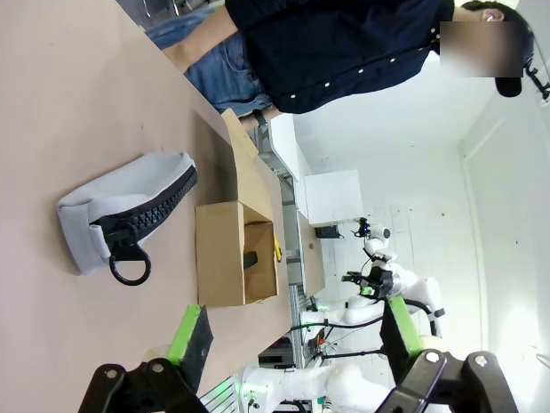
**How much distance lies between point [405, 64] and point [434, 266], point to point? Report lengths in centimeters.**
Best guess: 297.9 cm.

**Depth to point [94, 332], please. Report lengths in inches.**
Estimated at 11.6 in.

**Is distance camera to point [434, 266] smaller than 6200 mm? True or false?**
True

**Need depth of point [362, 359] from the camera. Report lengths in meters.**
It's 3.204 m away.

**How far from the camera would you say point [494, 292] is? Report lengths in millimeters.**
Estimated at 2687 mm.

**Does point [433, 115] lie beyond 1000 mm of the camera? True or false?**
True

